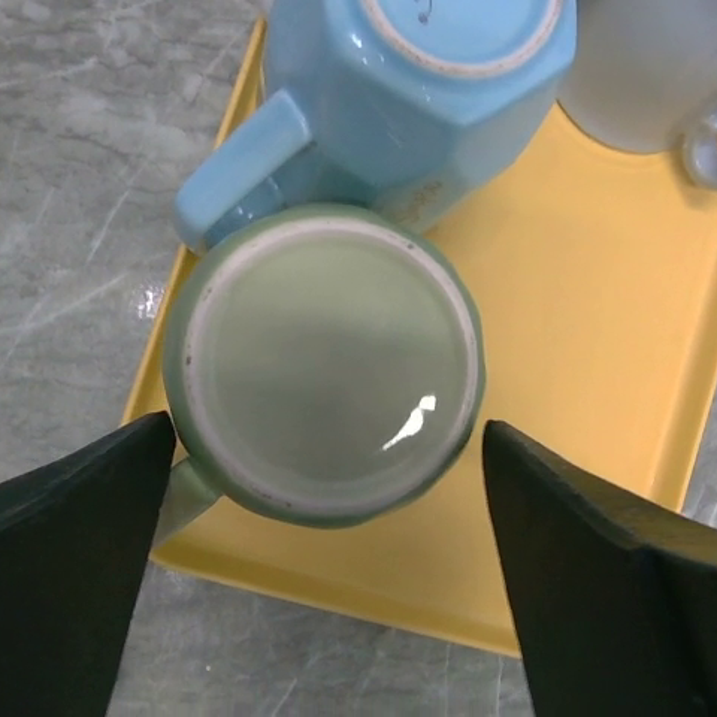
(1) Which direction and how far sideways to align the fingertips with the light blue mug at 426,90?
[a] right 0.02 meters
[b] left 0.02 meters
Solution: a
(2) Robot self-check: advance 0.05 meters in gripper direction; still short of the yellow tray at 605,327?
[a] Yes
[b] No
Solution: a
(3) Gripper needs to go left or right to reach the white mug at 680,76?
[a] left
[b] right
Solution: b
(4) Looking at the image, is the yellow tray situated on the gripper's left or right?
[a] left
[b] right
Solution: b
(5) Figure out the distance from the fingertips to the pale green mug at 321,368. Give it in m. A rough figure will do.
Solution: 0.02 meters.
